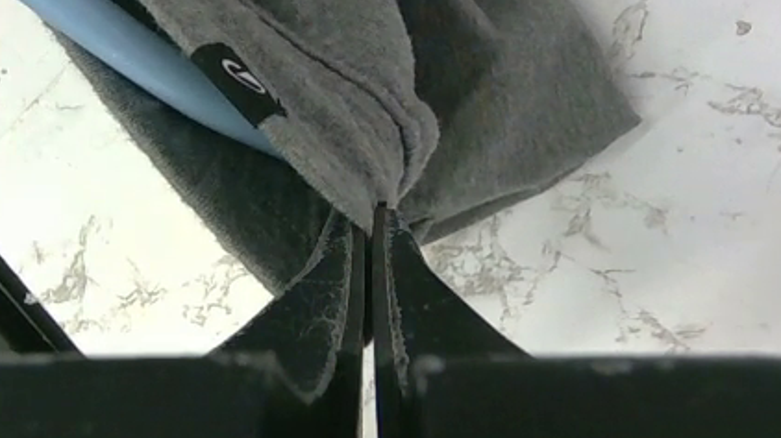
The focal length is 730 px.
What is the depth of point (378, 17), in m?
0.184
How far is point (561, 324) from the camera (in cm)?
29.1
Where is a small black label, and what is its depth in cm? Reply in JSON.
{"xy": [215, 60], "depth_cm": 13.8}
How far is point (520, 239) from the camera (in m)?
0.290
